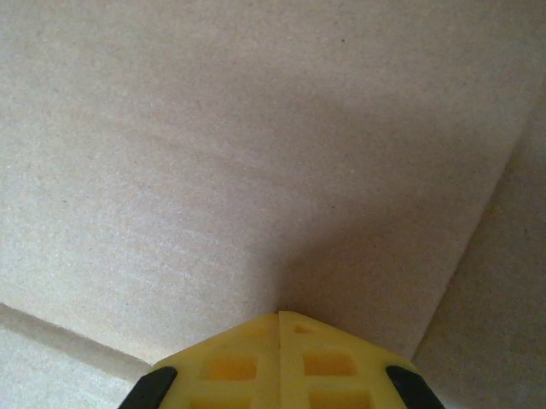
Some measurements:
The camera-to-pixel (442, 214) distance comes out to 8.0 cm.
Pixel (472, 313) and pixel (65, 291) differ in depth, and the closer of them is pixel (472, 313).
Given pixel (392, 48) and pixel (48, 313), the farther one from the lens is pixel (48, 313).
